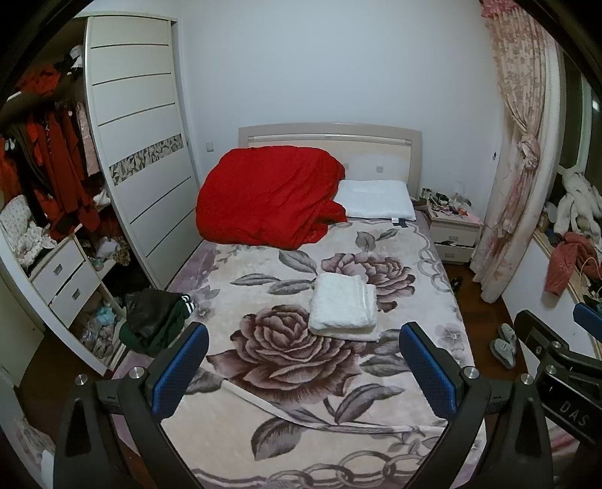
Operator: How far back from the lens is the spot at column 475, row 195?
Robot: 1.50 metres, roughly.
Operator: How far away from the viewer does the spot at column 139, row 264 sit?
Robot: Its depth is about 1.40 metres.
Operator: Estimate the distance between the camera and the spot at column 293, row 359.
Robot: Roughly 0.71 metres from the viewpoint.
